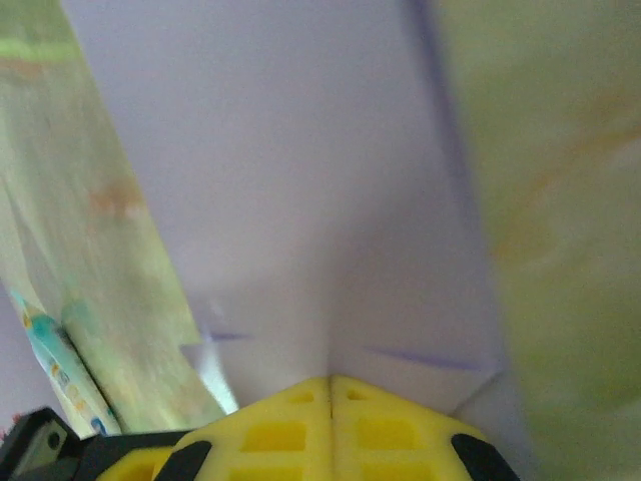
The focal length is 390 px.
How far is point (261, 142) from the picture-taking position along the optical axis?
83 millimetres

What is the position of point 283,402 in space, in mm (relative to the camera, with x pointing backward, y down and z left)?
(-76, 32, 8)

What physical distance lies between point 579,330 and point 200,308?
0.109 meters

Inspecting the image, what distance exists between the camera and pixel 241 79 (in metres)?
0.081

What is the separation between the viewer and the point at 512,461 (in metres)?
0.068

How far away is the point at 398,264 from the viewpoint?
70 mm

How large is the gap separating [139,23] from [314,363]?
0.097 metres

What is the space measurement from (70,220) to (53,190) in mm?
19

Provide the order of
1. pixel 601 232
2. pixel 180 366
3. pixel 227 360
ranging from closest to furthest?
pixel 601 232
pixel 227 360
pixel 180 366

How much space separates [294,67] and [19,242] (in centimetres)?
35.2

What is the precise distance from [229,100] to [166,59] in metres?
0.026

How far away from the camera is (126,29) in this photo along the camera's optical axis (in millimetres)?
104

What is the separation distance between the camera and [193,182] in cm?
10.7

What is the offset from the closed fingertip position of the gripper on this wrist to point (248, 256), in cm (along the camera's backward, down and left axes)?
(-0.7, -3.3, 2.1)

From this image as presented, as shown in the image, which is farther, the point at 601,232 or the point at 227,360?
the point at 227,360

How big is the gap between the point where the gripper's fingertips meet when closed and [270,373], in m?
0.027

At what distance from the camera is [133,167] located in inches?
5.08

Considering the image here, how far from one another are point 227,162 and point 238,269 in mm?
29

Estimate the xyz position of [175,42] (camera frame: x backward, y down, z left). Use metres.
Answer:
(-0.091, -0.047, 0.035)

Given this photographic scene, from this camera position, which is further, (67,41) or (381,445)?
(67,41)

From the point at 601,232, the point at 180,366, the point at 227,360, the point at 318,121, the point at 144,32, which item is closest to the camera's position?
the point at 601,232

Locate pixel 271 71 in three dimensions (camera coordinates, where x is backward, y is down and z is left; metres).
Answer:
(-0.075, -0.033, 0.010)

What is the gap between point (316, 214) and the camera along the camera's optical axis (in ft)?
0.259

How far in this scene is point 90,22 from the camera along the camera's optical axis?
0.115m

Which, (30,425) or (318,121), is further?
(30,425)

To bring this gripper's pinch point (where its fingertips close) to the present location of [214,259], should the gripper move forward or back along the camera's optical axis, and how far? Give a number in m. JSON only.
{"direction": "forward", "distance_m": 0.020}

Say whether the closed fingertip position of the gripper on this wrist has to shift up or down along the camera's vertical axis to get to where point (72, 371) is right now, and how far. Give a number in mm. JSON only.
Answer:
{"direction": "down", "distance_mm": 63}
